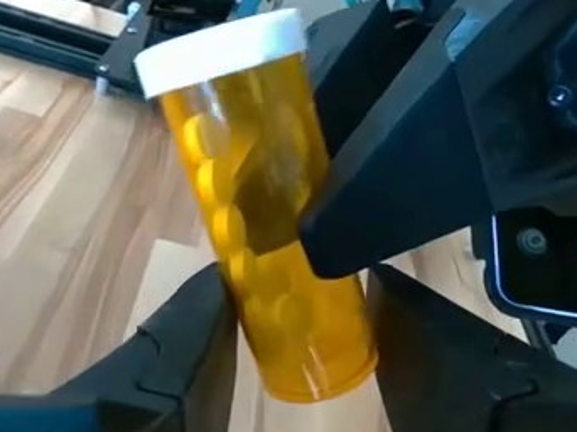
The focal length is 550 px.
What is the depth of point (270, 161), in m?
0.087
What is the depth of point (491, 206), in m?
0.099
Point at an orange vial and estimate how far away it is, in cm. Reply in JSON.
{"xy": [221, 75], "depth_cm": 8.3}
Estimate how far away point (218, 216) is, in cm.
9.0
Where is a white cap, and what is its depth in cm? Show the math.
Position in the image: (242, 44)
Endpoints: (139, 75), (302, 25)
Apparent span = √((302 − 139)² + (75 − 25)²) = 170 px
True span ≈ 2.7 cm
Depth = focal length × true span / apparent span = 550 × 2.7 / 170 = 8.7 cm
